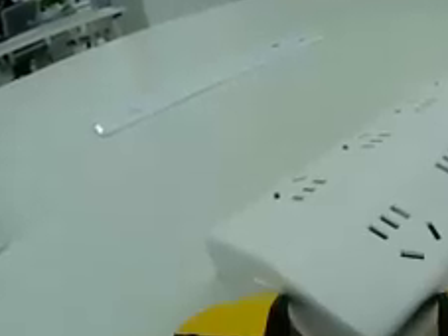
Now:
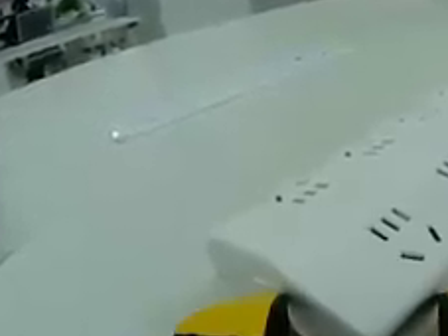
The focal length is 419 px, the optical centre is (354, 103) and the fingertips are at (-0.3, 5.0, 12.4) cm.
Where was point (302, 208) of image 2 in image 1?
[301, 205]
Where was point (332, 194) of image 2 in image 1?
[330, 191]
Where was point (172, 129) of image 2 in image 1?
[155, 120]
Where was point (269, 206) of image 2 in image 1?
[267, 204]
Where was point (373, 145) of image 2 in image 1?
[371, 138]
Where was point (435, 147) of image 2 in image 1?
[433, 139]
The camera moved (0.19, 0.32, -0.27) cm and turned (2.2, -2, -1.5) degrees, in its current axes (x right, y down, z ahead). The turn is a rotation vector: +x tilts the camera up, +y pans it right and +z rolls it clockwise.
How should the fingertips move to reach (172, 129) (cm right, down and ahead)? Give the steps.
In image 1: (155, 120)
Lens distortion: too large to triangulate
Estimated depth ≈ 33.8 cm
Right of the camera ≈ -15.7 cm
Down from the camera ≈ 2.3 cm
Offset = (right, down, depth) - fingertips = (-15.7, 2.3, 33.8) - (-0.3, 5.0, 12.4) = (-15.4, -2.7, 21.4) cm
Between the fingers? no
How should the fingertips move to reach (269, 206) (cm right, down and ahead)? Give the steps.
In image 1: (267, 204)
Lens distortion: small
With the camera's turn undone = (267, 204) rotated by (-2.2, 2, 1.5) degrees = (279, 218)
Parallax in y = 218 - 206 = 12 px
Pixels from centre = 218 - 103 = 115 px
Depth = (focal length * move down - pixels from centre * move ahead) / parallax = (419 * 0.32 - 115 * (-0.27)) / 12 = (134.08 - (-31.05)) / 12 = 165.13 / 12 = 13.8 cm
Right of the camera = (x - centre x) * depth / focal length = (269 - 354) * 13.8 / 419 = -2.8 cm
Down from the camera = (y - centre y) * depth / focal length = (206 - 103) * 13.8 / 419 = 3.4 cm
Offset = (right, down, depth) - fingertips = (-2.8, 3.4, 13.8) - (-0.3, 5.0, 12.4) = (-2.5, -1.6, 1.4) cm
Between the fingers? maybe
